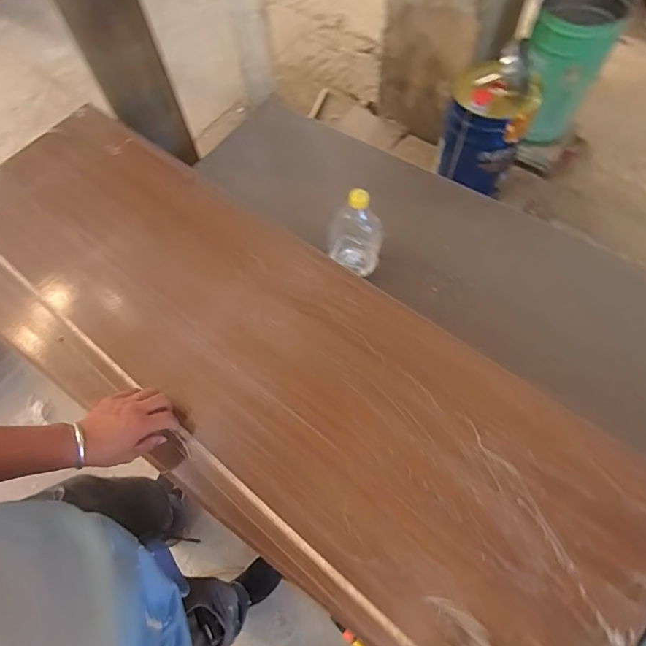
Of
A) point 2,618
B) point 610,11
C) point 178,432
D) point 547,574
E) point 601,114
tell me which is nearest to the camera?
point 2,618

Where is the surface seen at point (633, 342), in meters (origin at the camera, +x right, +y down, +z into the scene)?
(0.553, 0.040, 0.800)

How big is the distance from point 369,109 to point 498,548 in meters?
1.837

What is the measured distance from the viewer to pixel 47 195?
2.670ft

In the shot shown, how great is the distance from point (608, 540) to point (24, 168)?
3.711ft

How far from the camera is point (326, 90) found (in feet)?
6.661

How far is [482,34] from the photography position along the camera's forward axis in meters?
1.501

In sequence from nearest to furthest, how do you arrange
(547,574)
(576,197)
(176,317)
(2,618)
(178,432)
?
(2,618)
(547,574)
(178,432)
(176,317)
(576,197)

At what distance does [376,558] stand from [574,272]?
704mm

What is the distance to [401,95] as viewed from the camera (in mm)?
1832

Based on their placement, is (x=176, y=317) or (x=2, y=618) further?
(x=176, y=317)

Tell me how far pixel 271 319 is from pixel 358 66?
6.188 feet

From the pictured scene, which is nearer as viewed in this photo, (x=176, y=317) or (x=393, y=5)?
(x=176, y=317)

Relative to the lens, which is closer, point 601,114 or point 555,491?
point 555,491

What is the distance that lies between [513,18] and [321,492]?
69.81 inches

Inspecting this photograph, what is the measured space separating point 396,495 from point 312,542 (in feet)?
0.412

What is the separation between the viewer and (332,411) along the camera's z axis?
61.3cm

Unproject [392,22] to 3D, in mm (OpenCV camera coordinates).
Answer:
(235, -1043, 1616)

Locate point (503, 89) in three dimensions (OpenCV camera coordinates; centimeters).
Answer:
(52.3, -67.8, 135.6)

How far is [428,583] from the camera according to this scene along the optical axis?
50.1 centimetres

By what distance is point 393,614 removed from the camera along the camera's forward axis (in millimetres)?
489

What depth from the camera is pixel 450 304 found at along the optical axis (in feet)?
2.765

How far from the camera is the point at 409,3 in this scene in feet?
5.116
